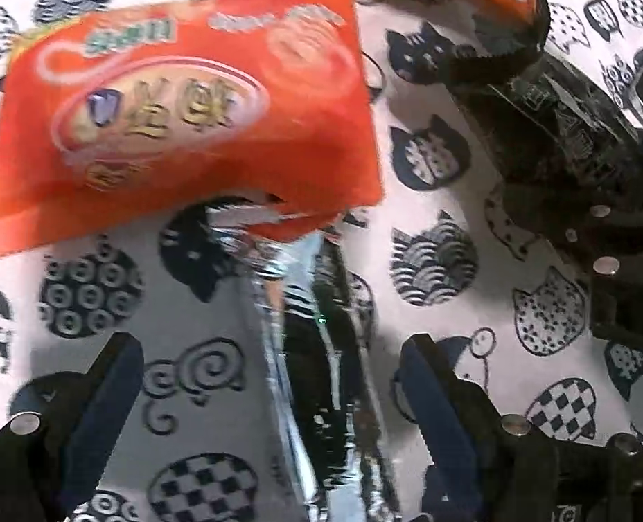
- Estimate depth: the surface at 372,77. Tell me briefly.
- The estimated depth of the surface at 372,77 from the camera is 174 mm.
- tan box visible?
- no
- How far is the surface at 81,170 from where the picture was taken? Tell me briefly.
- The surface at 81,170 is at a depth of 116 mm.
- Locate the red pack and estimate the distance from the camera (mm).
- 175,113, 122 mm
